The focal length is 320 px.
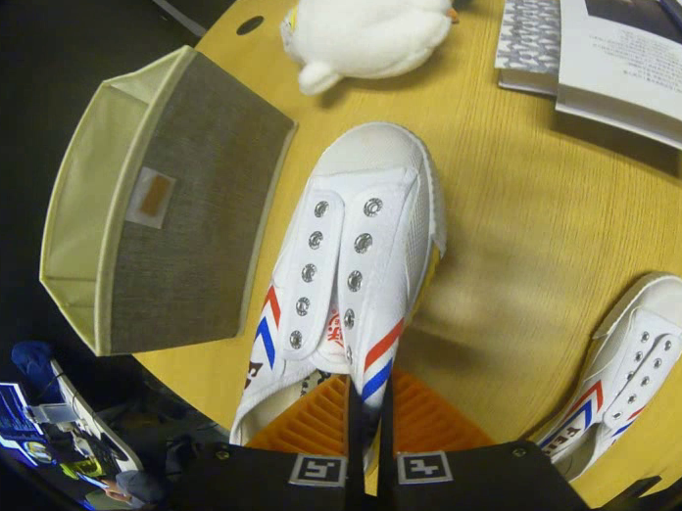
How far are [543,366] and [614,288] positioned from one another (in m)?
0.094

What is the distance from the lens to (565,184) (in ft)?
0.706

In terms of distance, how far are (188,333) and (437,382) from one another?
21.6cm

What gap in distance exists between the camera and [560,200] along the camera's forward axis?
21.6cm

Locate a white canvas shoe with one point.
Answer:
[347,256]

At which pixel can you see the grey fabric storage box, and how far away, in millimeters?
[166,208], 203 millimeters

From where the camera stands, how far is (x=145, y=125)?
0.165 metres

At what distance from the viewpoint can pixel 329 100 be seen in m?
0.320

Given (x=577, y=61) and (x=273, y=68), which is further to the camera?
(x=273, y=68)

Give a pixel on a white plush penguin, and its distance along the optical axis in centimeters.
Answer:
(376,12), 19.2 centimeters

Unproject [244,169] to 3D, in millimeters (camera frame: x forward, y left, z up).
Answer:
(272, 89, 87)

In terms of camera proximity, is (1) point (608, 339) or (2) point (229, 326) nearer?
(1) point (608, 339)

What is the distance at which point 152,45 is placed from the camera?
607 mm

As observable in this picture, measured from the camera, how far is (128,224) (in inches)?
6.93

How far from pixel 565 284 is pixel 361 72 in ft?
0.890

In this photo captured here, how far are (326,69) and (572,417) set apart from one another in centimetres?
39.4

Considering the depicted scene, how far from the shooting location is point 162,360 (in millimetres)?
379

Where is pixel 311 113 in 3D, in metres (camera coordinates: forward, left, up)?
(0.327, 0.037, 0.182)

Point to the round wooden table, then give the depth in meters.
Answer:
(548, 212), 0.220 meters

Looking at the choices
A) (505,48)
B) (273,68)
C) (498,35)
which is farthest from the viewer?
(273,68)

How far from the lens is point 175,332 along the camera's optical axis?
0.238 meters
